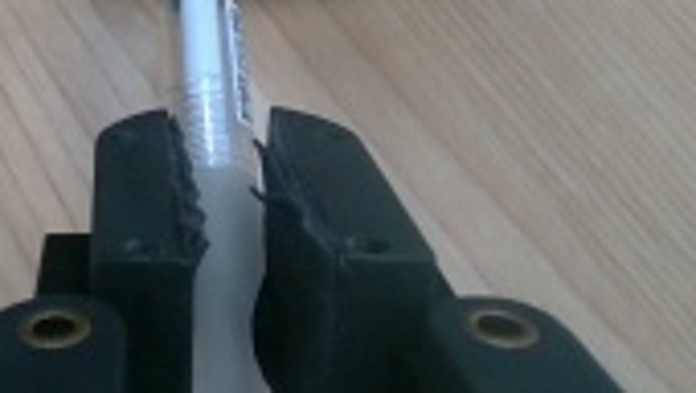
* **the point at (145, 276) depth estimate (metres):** 0.071
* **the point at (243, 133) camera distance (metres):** 0.095
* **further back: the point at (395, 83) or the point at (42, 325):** point at (395, 83)
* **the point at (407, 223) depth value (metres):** 0.081
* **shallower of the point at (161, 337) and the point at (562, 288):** point at (161, 337)
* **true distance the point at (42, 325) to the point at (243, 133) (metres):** 0.035
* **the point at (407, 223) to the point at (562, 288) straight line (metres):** 0.088
